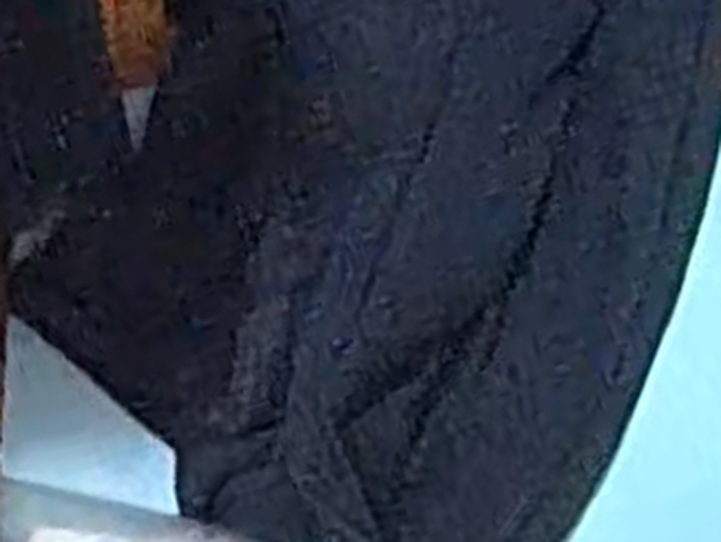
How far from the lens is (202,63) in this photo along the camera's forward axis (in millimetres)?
546

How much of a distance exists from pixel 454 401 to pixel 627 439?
0.200ft

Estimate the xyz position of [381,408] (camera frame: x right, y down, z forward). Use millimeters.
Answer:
(7, 46, 512)

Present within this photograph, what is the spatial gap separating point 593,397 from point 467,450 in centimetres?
4.8

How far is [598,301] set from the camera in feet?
1.733

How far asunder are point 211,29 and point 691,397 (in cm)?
21.4

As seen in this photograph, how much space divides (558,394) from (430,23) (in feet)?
0.462

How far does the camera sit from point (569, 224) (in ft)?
1.746

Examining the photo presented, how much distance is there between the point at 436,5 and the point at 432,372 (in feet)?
0.443

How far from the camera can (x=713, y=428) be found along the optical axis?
1.732 ft

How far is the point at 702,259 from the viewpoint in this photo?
53.7cm

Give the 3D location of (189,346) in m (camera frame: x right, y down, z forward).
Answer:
(-0.058, 0.026, 0.520)

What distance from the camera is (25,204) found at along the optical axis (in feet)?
1.778

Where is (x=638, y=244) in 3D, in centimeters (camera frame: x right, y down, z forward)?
(9.7, -0.9, 53.4)

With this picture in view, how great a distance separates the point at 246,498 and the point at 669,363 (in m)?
0.153

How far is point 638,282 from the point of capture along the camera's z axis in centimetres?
53.1

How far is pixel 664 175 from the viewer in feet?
1.768

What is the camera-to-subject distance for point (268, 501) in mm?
502
